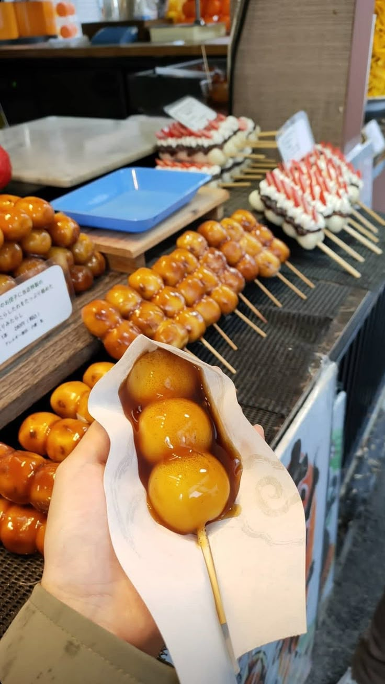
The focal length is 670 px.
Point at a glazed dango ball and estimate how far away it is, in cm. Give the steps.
Position in the image: (188, 490)
Edges: (162, 521), (215, 458)
Size in the image = sqrt((215 - 162)**2 + (521 - 458)**2) = 82 px
Physical size ~ 4.2 cm
Depth = focal length * physical size / size in the image = 670 * 4.2 / 82 = 34.3 cm
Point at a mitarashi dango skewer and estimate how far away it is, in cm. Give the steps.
Position in the image: (181, 451)
Edges: (154, 351), (230, 652)
Size in the image = sqrt((230 - 154)**2 + (652 - 351)**2) = 310 px
Physical size ~ 16.5 cm
Depth = focal length * physical size / size in the image = 670 * 16.5 / 310 = 35.7 cm
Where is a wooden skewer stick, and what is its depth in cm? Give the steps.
Position in the image: (216, 591)
Edges: (201, 527), (236, 672)
Size in the image = sqrt((236 - 201)**2 + (672 - 527)**2) = 149 px
Physical size ~ 7.4 cm
Depth = focal length * physical size / size in the image = 670 * 7.4 / 149 = 33.3 cm
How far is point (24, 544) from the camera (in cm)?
42.2
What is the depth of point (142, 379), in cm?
36.7
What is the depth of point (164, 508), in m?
0.345
